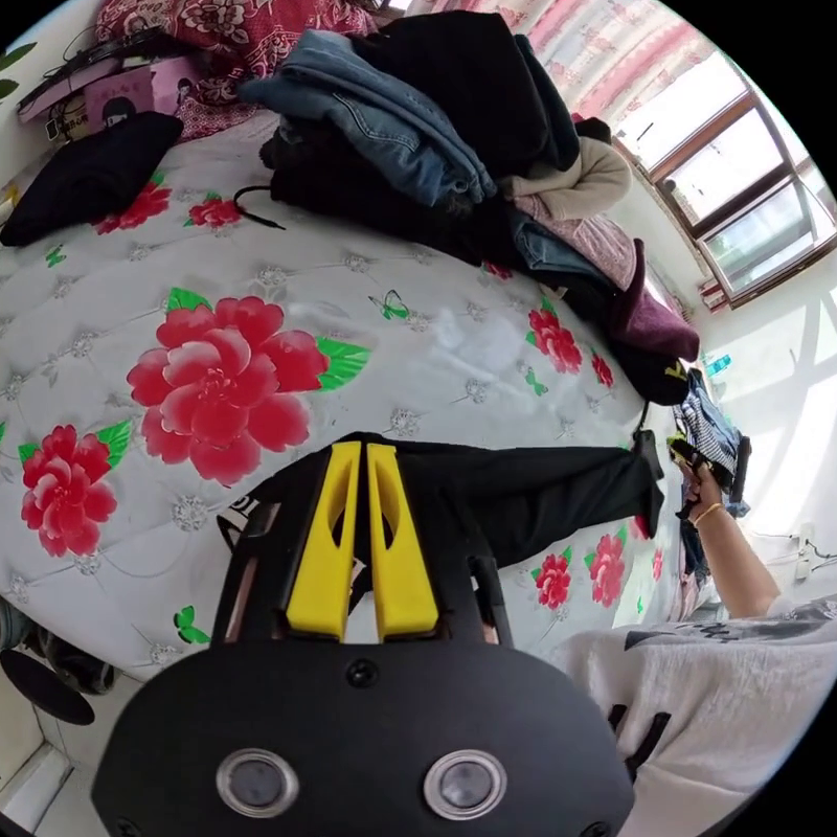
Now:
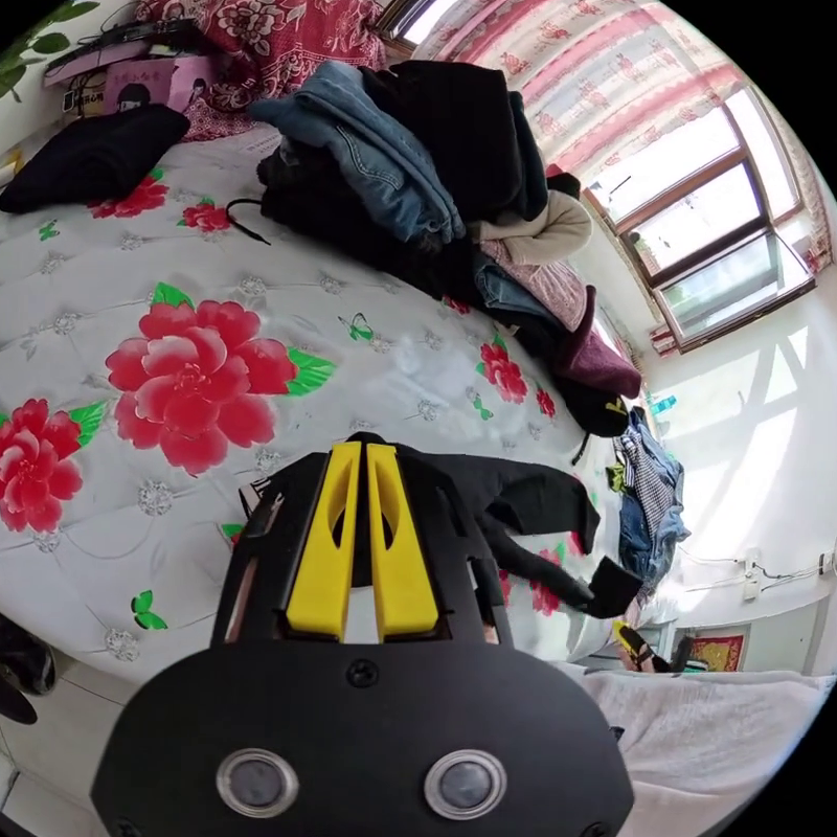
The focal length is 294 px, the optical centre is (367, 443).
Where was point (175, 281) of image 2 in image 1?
[189, 284]
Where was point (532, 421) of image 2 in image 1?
[589, 392]
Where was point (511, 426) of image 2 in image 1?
[567, 400]
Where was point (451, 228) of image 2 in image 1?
[480, 187]
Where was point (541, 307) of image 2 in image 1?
[589, 264]
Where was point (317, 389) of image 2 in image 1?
[352, 380]
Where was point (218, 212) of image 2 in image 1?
[226, 205]
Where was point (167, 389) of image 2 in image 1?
[192, 399]
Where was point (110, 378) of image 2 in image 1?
[133, 394]
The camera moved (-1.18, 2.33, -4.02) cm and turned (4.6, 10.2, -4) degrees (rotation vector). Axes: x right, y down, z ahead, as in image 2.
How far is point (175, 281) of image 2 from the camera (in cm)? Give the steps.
Same point in image 1: (189, 284)
Lens distortion: too large to triangulate
Estimated depth ~ 38.0 cm
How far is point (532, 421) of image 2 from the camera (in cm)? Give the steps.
Same point in image 1: (589, 392)
Lens distortion: too large to triangulate
Estimated depth ~ 76.4 cm
